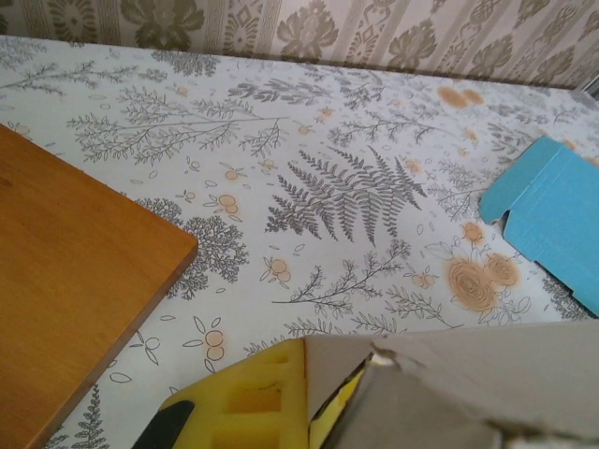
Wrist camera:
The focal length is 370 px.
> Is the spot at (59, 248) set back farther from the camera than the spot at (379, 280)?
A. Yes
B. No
B
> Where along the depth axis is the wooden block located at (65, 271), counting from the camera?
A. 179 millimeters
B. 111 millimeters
A
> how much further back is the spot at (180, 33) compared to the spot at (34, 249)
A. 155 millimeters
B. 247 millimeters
A
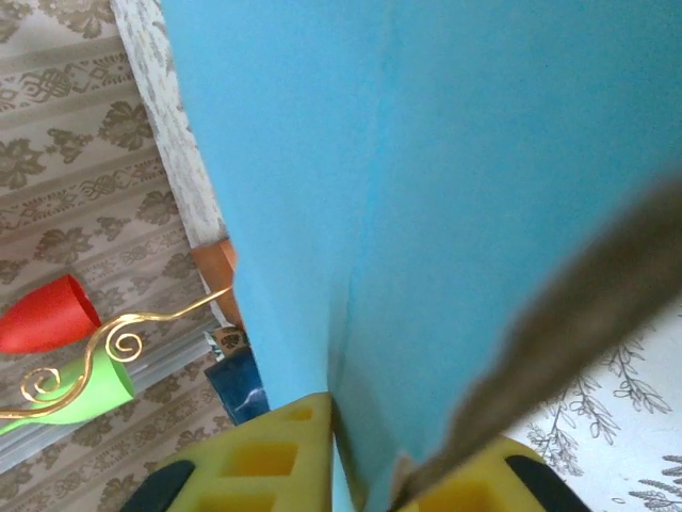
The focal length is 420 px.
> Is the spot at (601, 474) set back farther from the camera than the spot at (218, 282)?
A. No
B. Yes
A
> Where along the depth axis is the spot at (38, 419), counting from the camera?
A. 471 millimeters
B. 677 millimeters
A
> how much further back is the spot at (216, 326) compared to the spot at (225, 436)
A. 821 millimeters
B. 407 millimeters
A
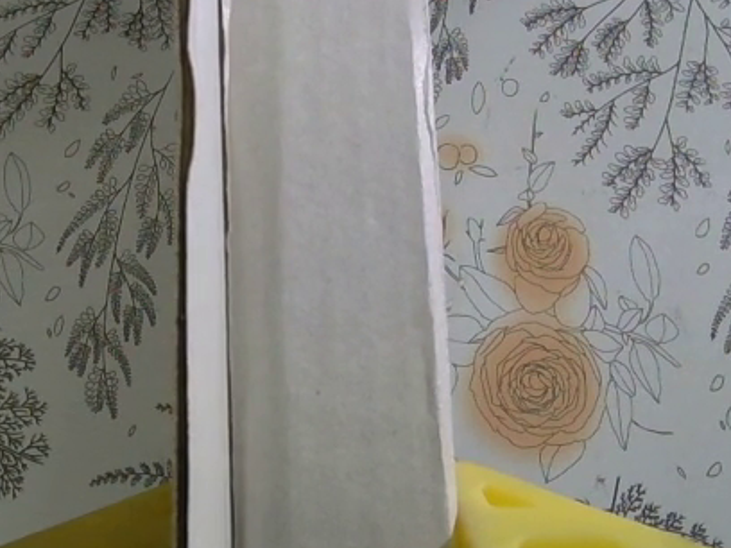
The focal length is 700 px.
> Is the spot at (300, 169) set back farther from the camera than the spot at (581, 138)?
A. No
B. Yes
A
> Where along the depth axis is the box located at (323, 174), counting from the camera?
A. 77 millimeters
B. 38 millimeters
A
